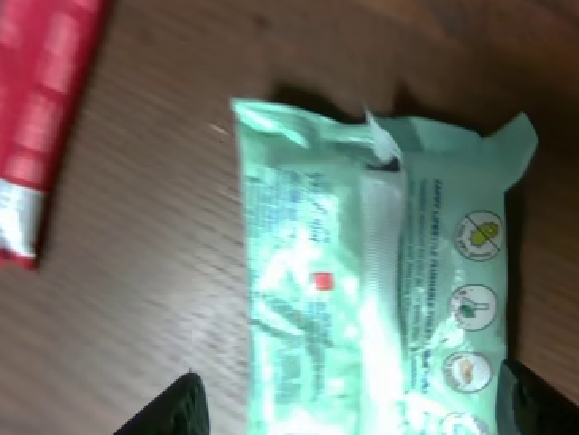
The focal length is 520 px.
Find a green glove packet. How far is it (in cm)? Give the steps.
Position in the image: (373, 194)
Edge pixels: (251, 302), (504, 316)
Apparent size = sqrt((504 - 251)^2 + (316 - 302)^2) = 253 px
Physical size ≈ 6.9 cm
Distance from the camera = focal length * physical size / apparent size = 520 * 6.9 / 253 = 14.2 cm
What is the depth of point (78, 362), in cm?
18.3
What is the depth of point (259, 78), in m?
0.159
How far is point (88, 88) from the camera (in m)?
0.168
